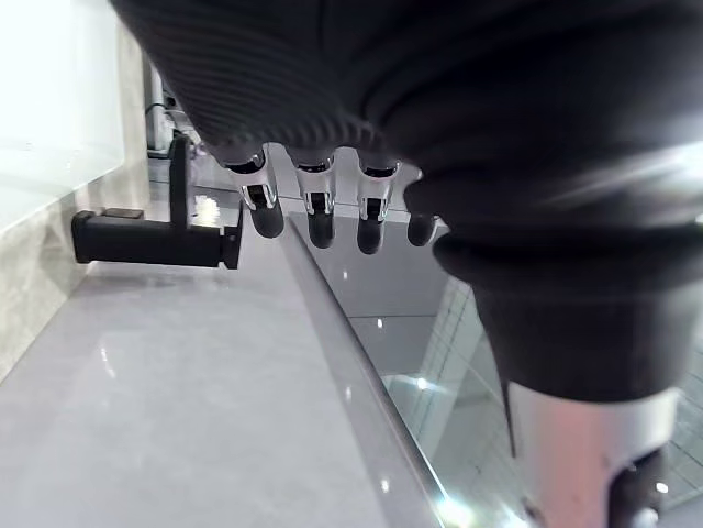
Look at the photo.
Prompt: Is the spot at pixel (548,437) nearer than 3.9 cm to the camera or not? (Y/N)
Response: N

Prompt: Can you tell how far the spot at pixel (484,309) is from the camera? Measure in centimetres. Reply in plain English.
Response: Depth: 6.1 cm.

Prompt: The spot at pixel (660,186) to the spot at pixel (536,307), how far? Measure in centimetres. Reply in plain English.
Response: 2.3 cm or so.

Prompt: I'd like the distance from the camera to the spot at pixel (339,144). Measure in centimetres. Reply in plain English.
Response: Looks like 9.9 cm.

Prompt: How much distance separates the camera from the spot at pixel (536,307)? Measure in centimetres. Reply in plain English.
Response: About 5.3 cm.

